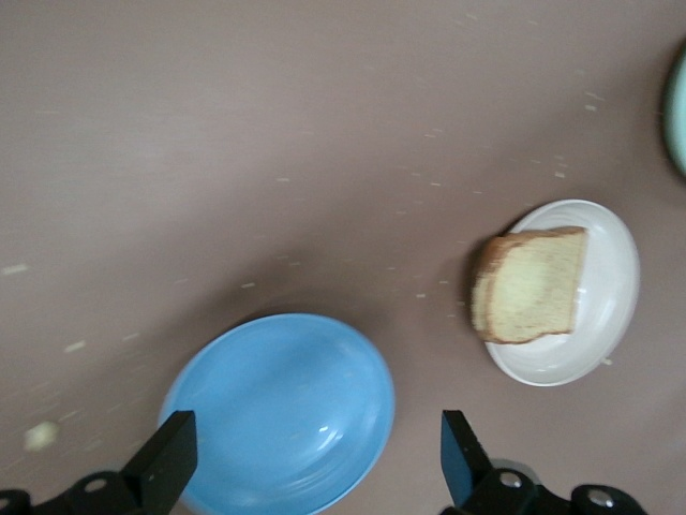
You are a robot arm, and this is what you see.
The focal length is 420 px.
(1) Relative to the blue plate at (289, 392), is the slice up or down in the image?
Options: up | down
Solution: up
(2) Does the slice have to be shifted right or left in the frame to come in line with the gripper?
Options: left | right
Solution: left
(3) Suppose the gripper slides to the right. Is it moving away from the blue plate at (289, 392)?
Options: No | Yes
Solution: Yes
